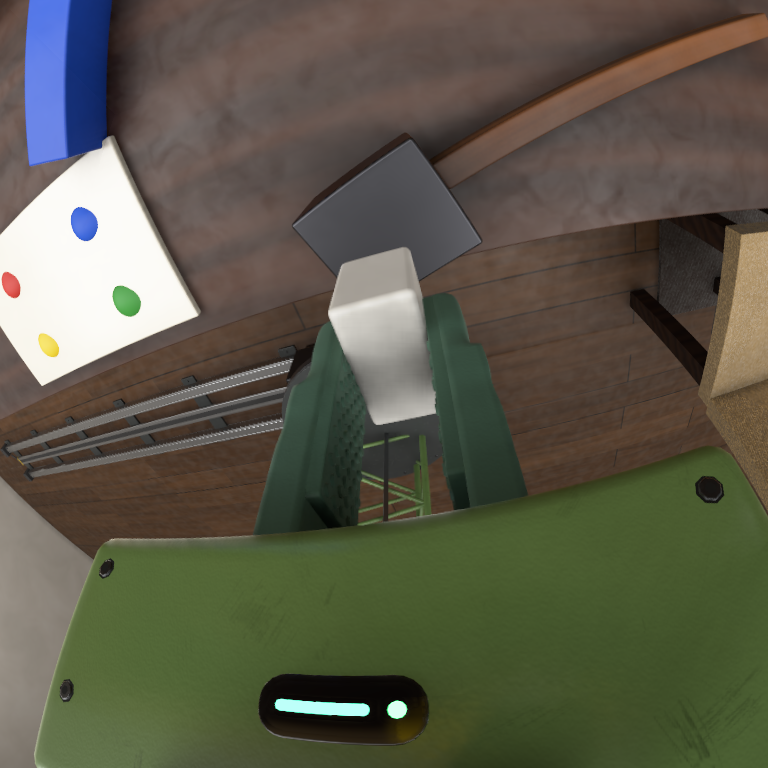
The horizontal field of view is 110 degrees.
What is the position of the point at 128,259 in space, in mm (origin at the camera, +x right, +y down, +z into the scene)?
(-210, -102, 270)

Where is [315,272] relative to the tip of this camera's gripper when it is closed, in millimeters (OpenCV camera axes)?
(-55, -59, 148)

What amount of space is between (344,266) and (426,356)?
0.042 meters

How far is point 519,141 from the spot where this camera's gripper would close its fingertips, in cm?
15.8

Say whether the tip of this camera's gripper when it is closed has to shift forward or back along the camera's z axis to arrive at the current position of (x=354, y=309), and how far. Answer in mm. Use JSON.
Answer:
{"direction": "back", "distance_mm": 42}

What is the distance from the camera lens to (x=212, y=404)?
137.6 cm

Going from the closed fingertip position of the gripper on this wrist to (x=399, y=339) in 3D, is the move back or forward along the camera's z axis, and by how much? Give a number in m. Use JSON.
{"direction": "back", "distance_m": 0.036}

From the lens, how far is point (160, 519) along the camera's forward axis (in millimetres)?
1968

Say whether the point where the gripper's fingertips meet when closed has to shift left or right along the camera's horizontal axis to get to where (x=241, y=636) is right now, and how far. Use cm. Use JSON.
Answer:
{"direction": "left", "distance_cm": 2.1}

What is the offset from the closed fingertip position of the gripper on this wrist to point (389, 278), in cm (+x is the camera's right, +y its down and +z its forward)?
(-0.2, -0.4, -3.6)

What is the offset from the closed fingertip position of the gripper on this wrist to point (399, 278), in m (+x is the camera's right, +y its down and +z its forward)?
(0.001, -0.003, -0.038)

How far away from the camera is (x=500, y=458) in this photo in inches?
2.64

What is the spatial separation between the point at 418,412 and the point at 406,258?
4.8 centimetres

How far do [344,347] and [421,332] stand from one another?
0.071ft

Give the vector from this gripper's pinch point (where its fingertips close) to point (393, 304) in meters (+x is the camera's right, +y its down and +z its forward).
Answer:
(-0.001, 0.005, -0.043)

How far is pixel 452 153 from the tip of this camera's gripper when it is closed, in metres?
0.138

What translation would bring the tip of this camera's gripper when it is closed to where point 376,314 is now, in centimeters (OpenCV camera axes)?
(-0.5, 0.7, -4.1)

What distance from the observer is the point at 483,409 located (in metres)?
0.078

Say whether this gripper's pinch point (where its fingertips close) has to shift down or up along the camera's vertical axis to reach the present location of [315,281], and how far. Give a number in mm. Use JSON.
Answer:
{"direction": "up", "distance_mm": 53}

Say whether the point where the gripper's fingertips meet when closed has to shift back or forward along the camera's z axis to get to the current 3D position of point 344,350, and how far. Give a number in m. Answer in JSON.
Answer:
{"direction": "back", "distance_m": 0.033}
